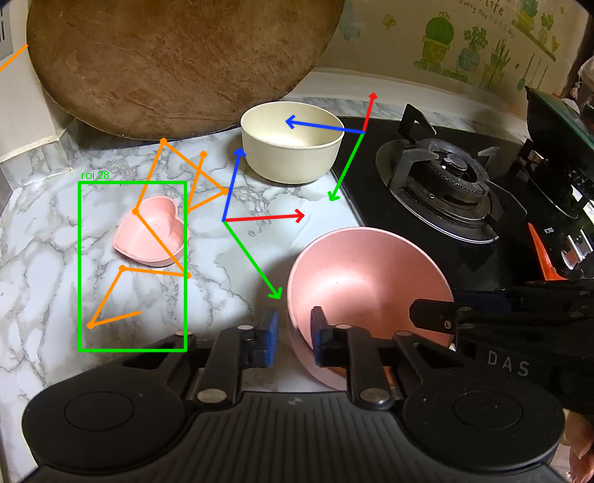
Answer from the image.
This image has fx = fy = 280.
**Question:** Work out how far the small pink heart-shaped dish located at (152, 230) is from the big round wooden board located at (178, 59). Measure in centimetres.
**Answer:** 19.6cm

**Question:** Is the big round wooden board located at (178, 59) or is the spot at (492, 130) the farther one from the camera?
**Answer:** the spot at (492, 130)

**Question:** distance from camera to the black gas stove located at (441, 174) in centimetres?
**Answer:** 27.8cm

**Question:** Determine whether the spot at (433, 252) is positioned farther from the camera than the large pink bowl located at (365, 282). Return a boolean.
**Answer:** true

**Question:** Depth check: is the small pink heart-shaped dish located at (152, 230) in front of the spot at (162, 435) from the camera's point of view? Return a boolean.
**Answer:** false

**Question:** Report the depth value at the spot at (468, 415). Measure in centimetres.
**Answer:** 4.5cm

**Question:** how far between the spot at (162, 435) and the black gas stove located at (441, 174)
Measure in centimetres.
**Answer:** 32.9cm

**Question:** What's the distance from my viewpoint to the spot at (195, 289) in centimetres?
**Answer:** 21.0cm

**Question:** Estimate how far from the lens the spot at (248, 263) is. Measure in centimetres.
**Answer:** 23.1cm

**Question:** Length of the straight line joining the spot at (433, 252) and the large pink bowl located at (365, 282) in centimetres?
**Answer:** 10.1cm

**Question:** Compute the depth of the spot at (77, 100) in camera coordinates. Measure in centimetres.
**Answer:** 21.8cm

